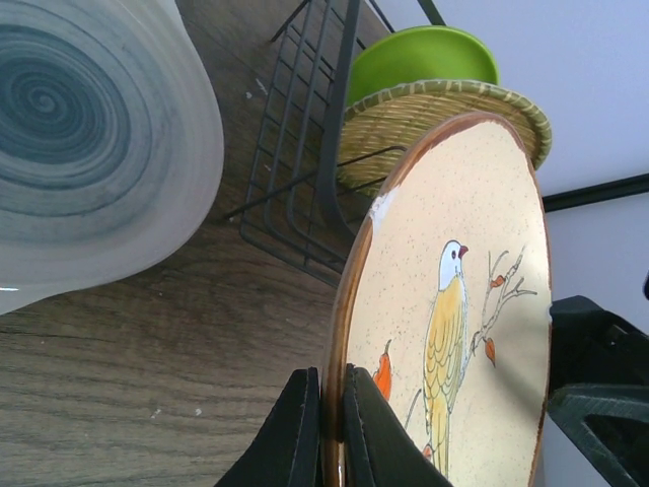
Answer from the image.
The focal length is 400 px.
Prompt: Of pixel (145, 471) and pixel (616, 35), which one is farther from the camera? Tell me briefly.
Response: pixel (616, 35)

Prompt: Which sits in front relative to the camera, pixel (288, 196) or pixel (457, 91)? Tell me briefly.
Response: pixel (457, 91)

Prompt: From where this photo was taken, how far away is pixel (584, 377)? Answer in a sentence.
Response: The depth is 24.6 cm.

